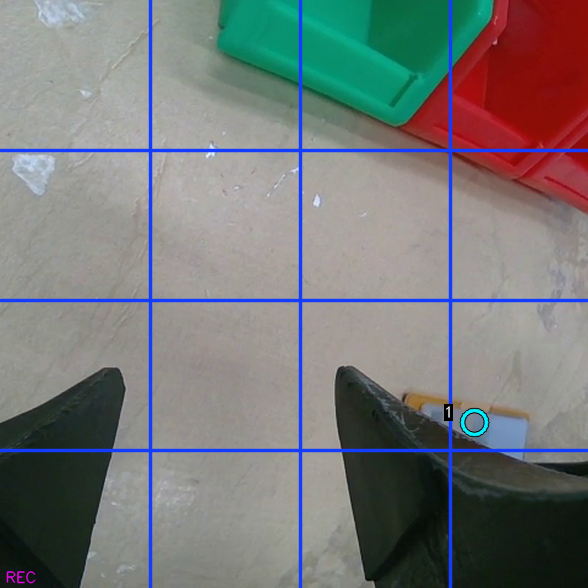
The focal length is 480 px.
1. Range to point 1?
36.3 cm.
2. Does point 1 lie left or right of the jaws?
Right.
